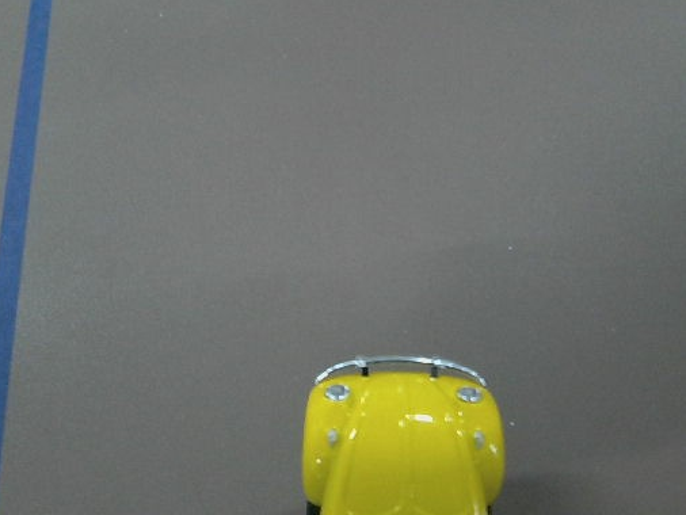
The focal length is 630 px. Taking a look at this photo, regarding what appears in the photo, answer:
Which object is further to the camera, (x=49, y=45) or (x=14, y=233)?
(x=49, y=45)

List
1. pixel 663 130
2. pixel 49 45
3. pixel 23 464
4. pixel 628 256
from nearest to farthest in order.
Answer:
pixel 23 464 < pixel 628 256 < pixel 663 130 < pixel 49 45

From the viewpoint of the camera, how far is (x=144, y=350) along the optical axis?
0.220 m

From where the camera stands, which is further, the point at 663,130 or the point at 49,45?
the point at 49,45

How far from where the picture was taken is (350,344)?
218 millimetres

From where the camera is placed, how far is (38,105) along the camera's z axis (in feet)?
0.883

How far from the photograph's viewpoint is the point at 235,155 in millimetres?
254

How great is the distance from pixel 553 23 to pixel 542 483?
0.635 feet

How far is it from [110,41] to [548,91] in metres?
0.190

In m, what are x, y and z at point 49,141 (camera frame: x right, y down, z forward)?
(-0.120, -0.047, 0.261)

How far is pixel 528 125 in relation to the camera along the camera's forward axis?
0.834 ft

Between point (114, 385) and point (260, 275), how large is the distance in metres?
0.063

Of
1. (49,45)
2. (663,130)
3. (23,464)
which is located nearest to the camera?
(23,464)

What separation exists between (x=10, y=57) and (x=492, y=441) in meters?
0.262

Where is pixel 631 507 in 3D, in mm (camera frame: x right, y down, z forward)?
(89, 78, 191)

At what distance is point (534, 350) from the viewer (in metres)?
0.214

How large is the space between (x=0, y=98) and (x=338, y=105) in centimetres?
14.4

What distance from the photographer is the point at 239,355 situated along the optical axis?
8.57 inches

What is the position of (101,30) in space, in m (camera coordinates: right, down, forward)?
(-0.108, -0.101, 0.286)

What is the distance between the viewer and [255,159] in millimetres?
253

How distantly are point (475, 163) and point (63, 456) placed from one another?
18.1 cm

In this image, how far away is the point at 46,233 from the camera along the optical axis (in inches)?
9.53
